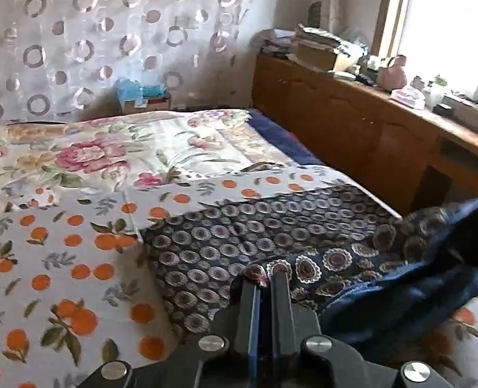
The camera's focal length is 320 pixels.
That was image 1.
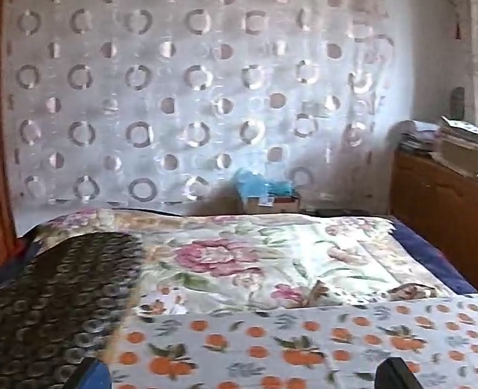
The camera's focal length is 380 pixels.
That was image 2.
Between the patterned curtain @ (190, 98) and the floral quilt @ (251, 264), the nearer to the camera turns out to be the floral quilt.
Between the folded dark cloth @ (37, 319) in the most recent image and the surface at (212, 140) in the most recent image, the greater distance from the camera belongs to the surface at (212, 140) in the most recent image.
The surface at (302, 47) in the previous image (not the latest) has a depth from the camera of 1.8 meters.
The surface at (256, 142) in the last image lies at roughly 2.1 meters from the camera.
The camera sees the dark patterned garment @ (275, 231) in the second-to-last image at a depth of 0.3 meters.
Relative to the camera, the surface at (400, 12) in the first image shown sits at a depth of 1.5 meters.
